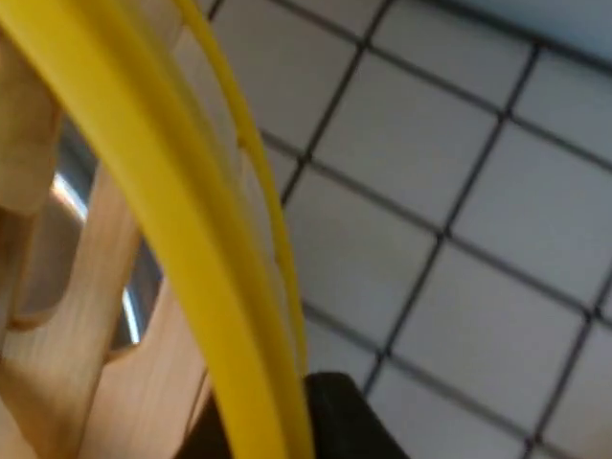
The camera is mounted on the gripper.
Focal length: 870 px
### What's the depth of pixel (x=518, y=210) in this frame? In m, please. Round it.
It's 0.26 metres away.

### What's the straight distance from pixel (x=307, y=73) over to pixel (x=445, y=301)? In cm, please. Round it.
Around 8 centimetres.

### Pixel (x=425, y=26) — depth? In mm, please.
Close to 273 millimetres.

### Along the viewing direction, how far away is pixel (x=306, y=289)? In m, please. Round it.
Looks like 0.27 metres.

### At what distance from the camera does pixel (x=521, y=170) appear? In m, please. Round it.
It's about 0.27 metres away.

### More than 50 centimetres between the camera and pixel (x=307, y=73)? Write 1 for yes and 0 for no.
0

